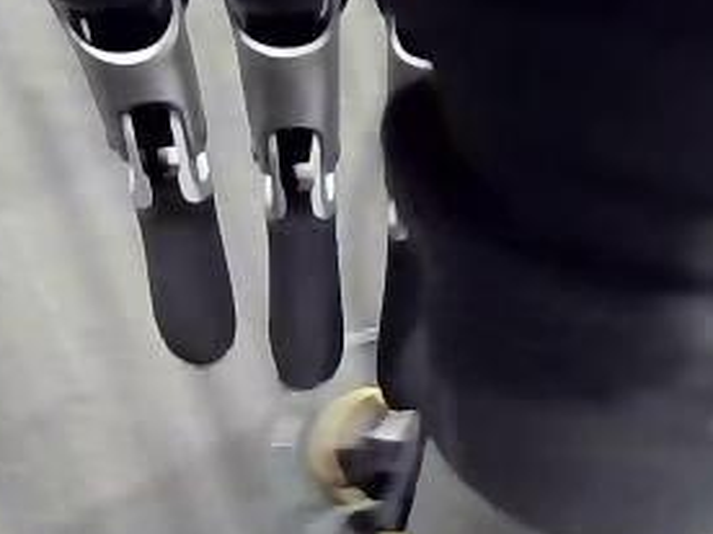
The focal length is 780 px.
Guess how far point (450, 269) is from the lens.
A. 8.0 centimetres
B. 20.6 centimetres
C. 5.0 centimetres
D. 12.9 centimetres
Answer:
A.
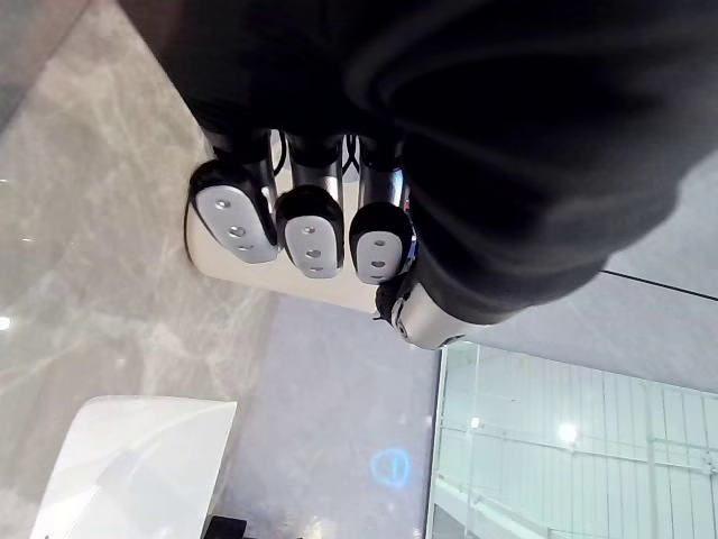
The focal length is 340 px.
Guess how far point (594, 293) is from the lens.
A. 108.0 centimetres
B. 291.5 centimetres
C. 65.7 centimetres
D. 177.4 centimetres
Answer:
C.
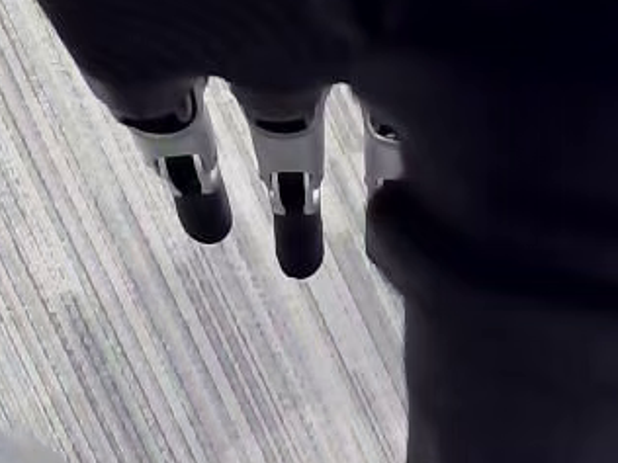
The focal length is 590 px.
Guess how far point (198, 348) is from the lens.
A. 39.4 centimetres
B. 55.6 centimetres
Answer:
B.
